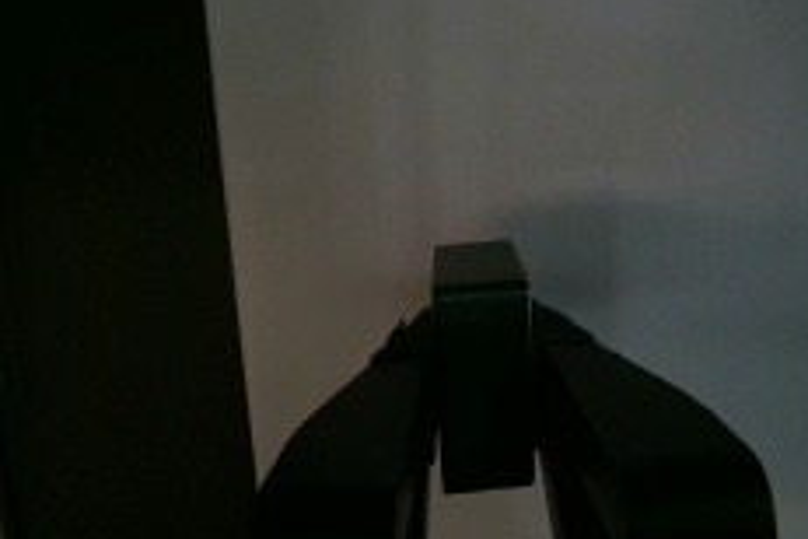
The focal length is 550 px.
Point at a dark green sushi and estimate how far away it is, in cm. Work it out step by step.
Position in the image: (487, 355)
Edges: (431, 367), (529, 367)
Size in pixels = 529 - 431 = 98 px
Actual size ≈ 1.9 cm
Depth = focal length · actual size / size in pixels = 550 · 1.9 / 98 = 10.7 cm
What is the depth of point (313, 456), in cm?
8.2
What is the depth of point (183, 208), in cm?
17.4
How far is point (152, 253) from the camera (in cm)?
17.8
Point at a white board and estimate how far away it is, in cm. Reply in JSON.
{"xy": [648, 33], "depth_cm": 15.1}
